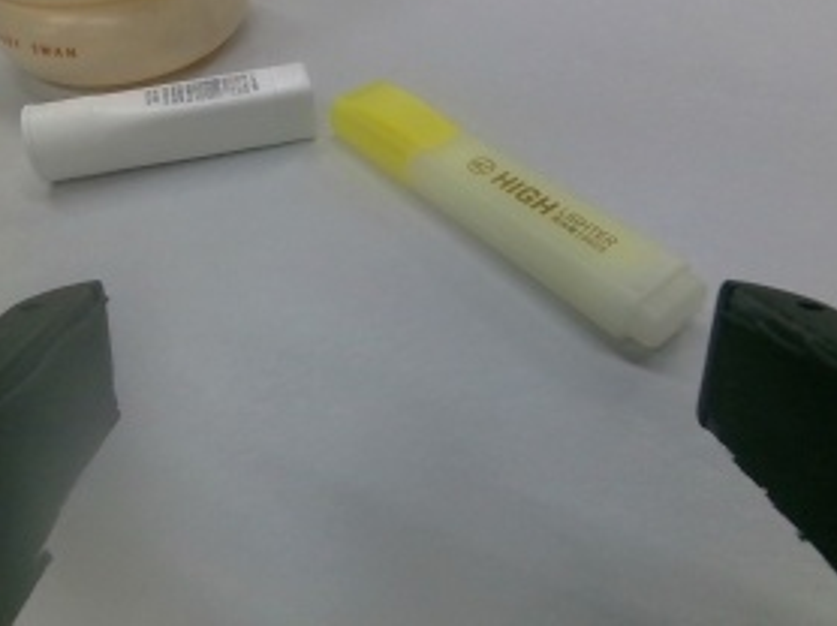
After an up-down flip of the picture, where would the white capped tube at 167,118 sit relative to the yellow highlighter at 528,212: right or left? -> left
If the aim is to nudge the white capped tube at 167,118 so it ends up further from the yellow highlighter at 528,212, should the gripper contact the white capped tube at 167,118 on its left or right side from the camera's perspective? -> right
